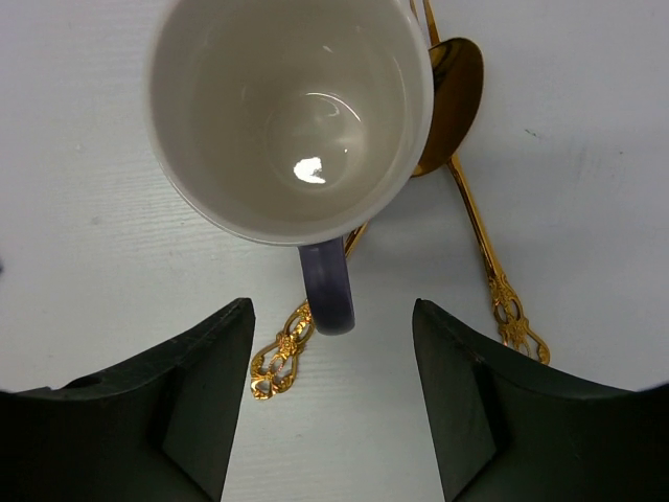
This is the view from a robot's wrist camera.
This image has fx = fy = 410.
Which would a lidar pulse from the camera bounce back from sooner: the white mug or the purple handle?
the purple handle
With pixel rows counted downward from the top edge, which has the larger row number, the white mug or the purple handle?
the purple handle
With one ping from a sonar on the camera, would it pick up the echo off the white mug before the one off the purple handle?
no
